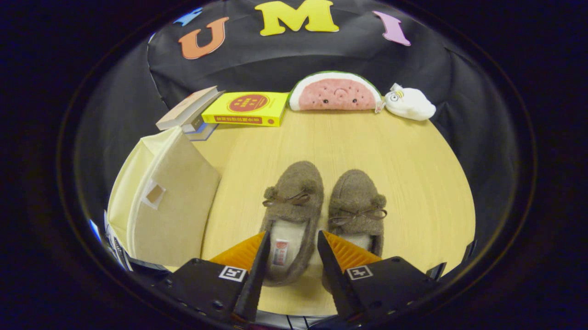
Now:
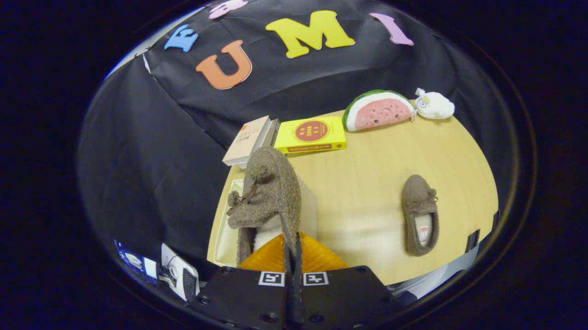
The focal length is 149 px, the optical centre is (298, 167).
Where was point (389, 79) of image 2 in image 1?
[365, 70]
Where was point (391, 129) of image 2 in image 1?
[345, 116]
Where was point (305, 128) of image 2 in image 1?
[243, 99]
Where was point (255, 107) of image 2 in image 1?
[212, 78]
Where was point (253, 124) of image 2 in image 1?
[198, 93]
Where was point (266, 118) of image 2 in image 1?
[213, 88]
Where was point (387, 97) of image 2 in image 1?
[347, 78]
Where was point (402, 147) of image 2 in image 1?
[352, 135]
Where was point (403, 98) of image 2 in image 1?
[370, 84]
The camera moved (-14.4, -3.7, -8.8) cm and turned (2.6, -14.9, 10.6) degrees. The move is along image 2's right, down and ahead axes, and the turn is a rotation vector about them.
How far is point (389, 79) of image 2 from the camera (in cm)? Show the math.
Same point in image 1: (365, 70)
Lens distortion: too large to triangulate
Depth ≈ 54.8 cm
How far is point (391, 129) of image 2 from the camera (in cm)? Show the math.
Same point in image 1: (345, 116)
Lens distortion: too large to triangulate
Depth ≈ 48.9 cm
